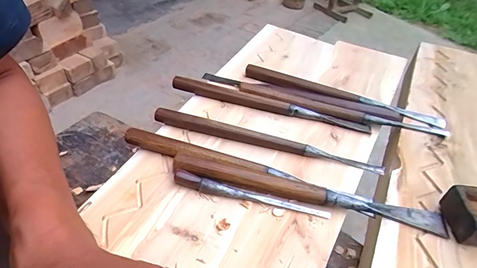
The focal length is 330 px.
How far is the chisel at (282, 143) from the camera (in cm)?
36.0
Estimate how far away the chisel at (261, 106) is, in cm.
41.8
